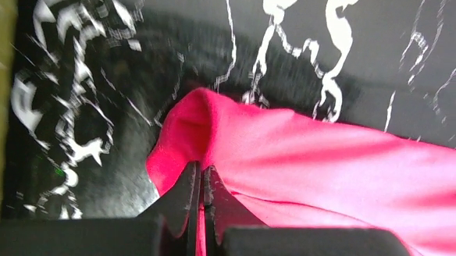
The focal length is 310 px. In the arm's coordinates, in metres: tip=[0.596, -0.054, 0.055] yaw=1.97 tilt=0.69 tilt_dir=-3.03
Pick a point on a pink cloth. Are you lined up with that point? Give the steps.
Pink cloth: pixel (284, 170)
Going straight down, the gripper lands at: (190, 153)
Offset right in the picture ≈ 0.055 m
Offset up in the picture ≈ -0.009 m
Picture right, in the arm's axes = (cos(yaw), sin(yaw)) = (cos(1.97), sin(1.97)) = (-0.389, 0.921)
Picture up, in the arm's axes = (-sin(yaw), cos(yaw)) = (-0.921, -0.389)
Move = offset right × picture right + offset up × picture up = 0.055 × (-0.389, 0.921) + (-0.009) × (-0.921, -0.389) = (-0.013, 0.054) m
New position = tip + move = (0.596, -0.054) + (-0.013, 0.054) = (0.583, 0.000) m
Distance to move = √((-0.013)² + 0.054²) = 0.056 m
Lined up (within 0.02 m)? 0.056 ≥ 0.02, so no
